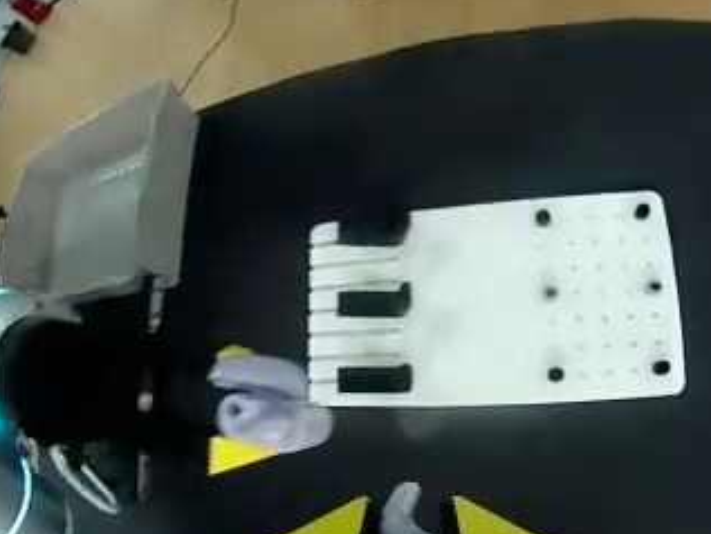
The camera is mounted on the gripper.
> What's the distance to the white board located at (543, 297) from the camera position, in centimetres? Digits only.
34.9
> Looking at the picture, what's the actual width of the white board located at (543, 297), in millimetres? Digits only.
156
